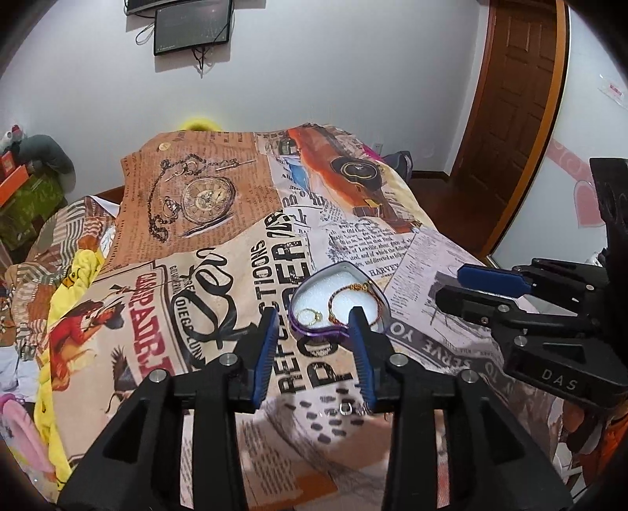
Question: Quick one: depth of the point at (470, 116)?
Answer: About 1.495m.

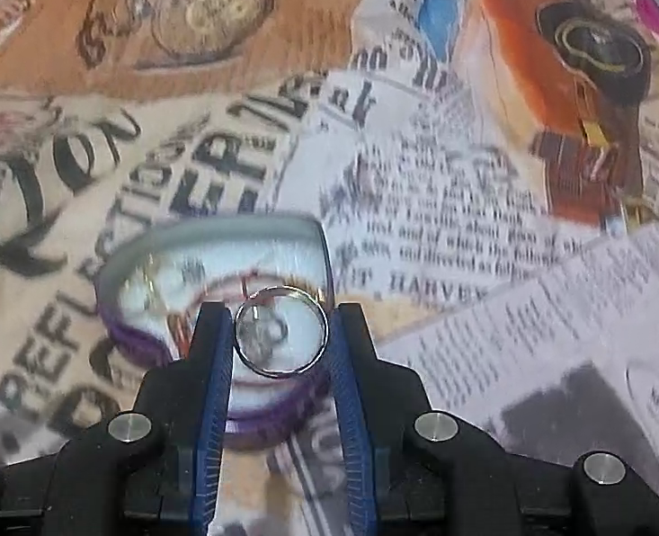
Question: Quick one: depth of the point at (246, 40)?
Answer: About 0.483m.

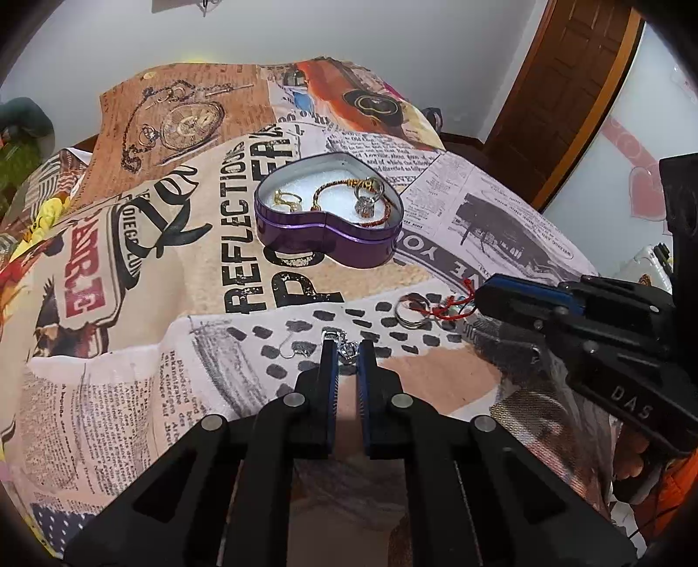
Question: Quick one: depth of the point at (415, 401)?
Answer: About 0.078m.

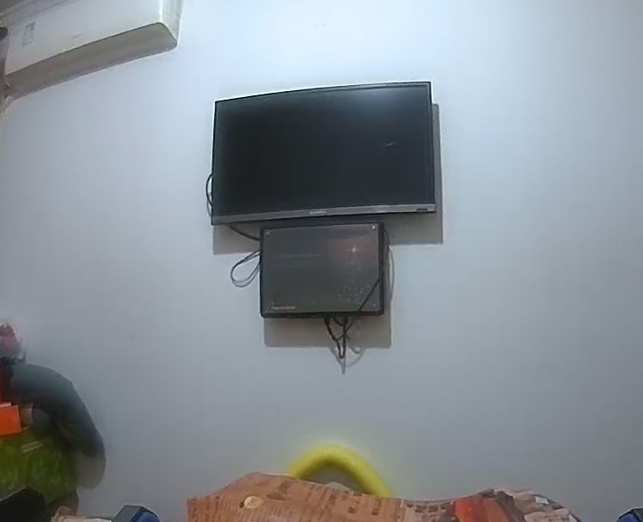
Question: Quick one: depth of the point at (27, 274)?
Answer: About 1.960m.

